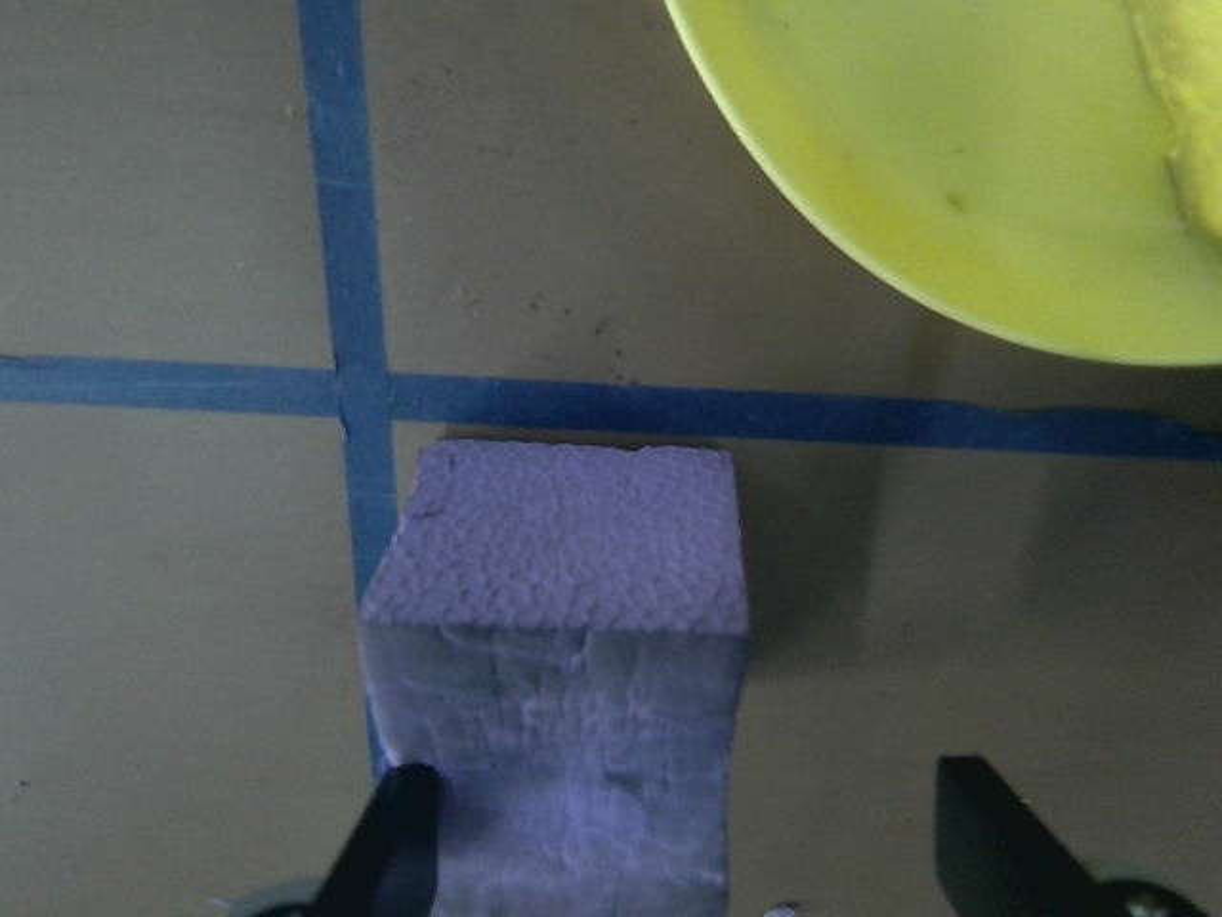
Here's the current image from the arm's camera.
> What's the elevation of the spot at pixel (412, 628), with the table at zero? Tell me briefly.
It's 5.9 cm up.
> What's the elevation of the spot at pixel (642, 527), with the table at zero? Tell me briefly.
It's 3.2 cm up.
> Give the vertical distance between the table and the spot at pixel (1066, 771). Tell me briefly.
It's 0.0 cm up.
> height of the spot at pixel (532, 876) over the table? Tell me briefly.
It's 5.9 cm up.
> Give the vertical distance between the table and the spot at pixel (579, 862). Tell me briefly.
Its height is 5.9 cm.
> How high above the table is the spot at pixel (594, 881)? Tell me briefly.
It's 5.9 cm up.
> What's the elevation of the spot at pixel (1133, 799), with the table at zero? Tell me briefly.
Its height is 0.0 cm.
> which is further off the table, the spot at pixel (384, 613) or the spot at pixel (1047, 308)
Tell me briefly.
The spot at pixel (384, 613) is higher.
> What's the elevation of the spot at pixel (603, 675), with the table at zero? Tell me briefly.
Its height is 5.9 cm.
